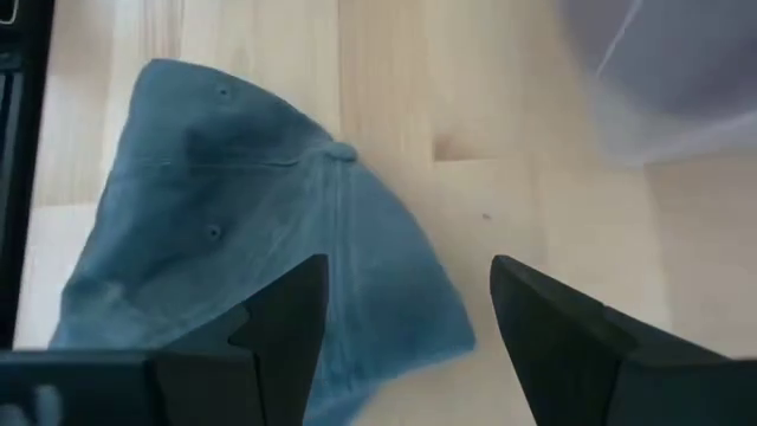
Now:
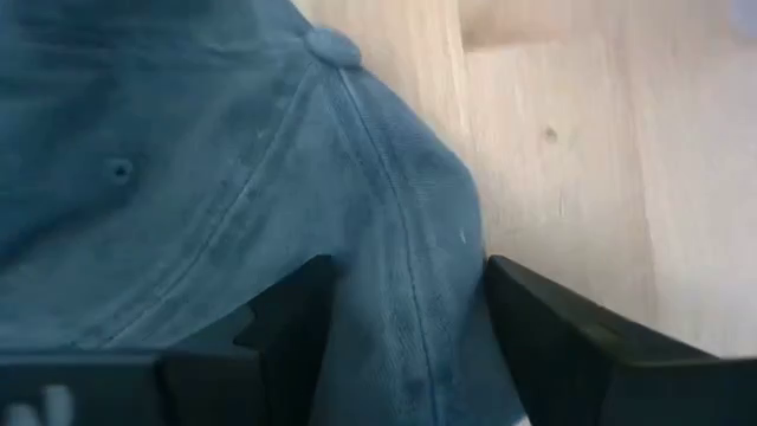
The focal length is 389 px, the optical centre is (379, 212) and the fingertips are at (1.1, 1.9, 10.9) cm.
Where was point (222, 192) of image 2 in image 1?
[265, 242]
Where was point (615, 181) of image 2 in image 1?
[528, 248]
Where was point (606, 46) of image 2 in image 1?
[525, 164]
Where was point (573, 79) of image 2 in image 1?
[503, 183]
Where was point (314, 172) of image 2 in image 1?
[320, 227]
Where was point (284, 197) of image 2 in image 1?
[300, 244]
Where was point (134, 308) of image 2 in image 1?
[207, 312]
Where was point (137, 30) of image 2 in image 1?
[238, 154]
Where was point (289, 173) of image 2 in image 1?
[305, 229]
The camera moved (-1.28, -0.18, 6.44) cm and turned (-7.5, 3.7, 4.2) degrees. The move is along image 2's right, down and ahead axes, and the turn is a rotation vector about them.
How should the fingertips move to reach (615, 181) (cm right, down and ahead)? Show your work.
Match in image 1: (528, 248)
Lens distortion: small
Without the rotation = (528, 248) rotated by (7.5, -3.7, -4.2) degrees = (500, 187)
Disparity in x = 500 − 615 = -115 px
Pixels from centre = 500 − 379 = 121 px
Depth = (focal length × move right − pixels from centre × move ahead) / disparity = (389 × (-1.28) − 121 × 6.44) / (-115) = (-497.92 − 779.24) / (-115) = -1277.16 / (-115) = 11.1 cm
Right of the camera = (x − centre x) × depth / focal length = (615 − 379) × 11.1 / 389 = 6.7 cm
Down from the camera = (y − centre y) × depth / focal length = (181 − 212) × 11.1 / 389 = -0.9 cm
Offset = (right, down, depth) − fingertips = (6.7, -0.9, 11.1) − (1.1, 1.9, 10.9) = (5.6, -2.8, 0.2) cm
Would closing now pinch that exact spot? no
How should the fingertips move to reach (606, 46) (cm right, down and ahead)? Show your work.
Match in image 1: (525, 164)
Lens distortion: small
Without the rotation = (525, 164) rotated by (7.5, -3.7, -4.2) degrees = (495, 103)
Disparity in x = 495 − 606 = -111 px
Pixels from centre = 495 − 379 = 116 px
Depth = (focal length × move right − pixels from centre × move ahead) / disparity = (389 × (-1.28) − 116 × 6.44) / (-111) = (-497.92 − 747.04) / (-111) = -1244.96 / (-111) = 11.2 cm
Right of the camera = (x − centre x) × depth / focal length = (606 − 379) × 11.2 / 389 = 6.5 cm
Down from the camera = (y − centre y) × depth / focal length = (46 − 212) × 11.2 / 389 = -4.8 cm
Offset = (right, down, depth) − fingertips = (6.5, -4.8, 11.2) − (1.1, 1.9, 10.9) = (5.4, -6.7, 0.3) cm
Would closing now pinch that exact spot? no
